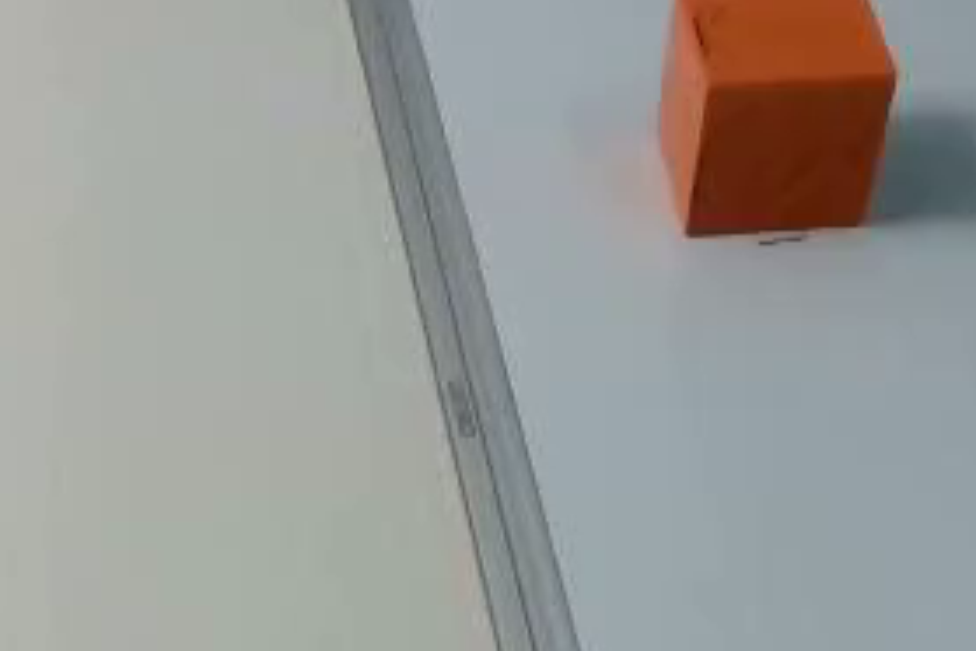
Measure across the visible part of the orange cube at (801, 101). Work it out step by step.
Actual size ≈ 6.0 cm
Endpoints: (662, 101), (890, 101)
Size in the image = 890 − 662 = 228 px
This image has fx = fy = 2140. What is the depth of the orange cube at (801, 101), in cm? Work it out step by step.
Depth = focal length × actual size / size in the image = 2140 × 6.0 / 228 = 56.3 cm
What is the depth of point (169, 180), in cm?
62.7
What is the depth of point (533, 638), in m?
0.507
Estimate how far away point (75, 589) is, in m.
0.523
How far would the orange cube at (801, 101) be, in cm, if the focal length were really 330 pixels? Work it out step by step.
Depth = focal length × actual size / size in the image = 330 × 6.0 / 228 = 8.7 cm
